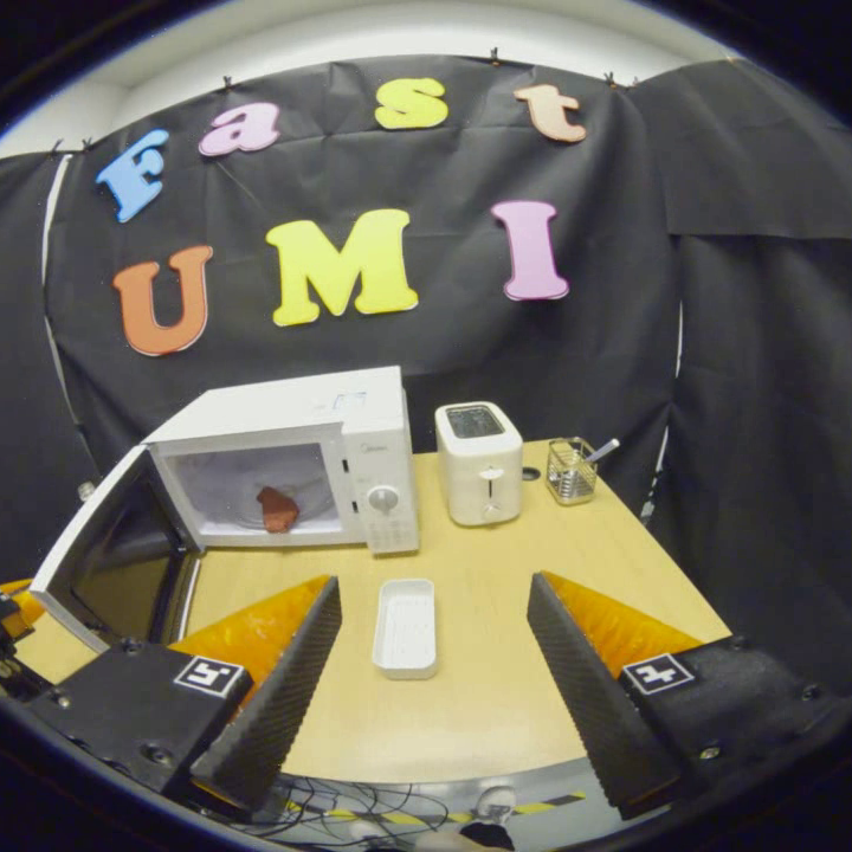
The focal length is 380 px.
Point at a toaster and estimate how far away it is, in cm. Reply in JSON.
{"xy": [481, 462], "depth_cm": 57.2}
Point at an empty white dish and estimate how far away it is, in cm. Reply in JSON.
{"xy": [406, 627], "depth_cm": 42.1}
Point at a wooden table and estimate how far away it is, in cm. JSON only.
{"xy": [486, 686], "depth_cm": 33.2}
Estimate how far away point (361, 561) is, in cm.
56.3
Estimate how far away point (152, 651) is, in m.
0.062
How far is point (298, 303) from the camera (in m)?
0.843
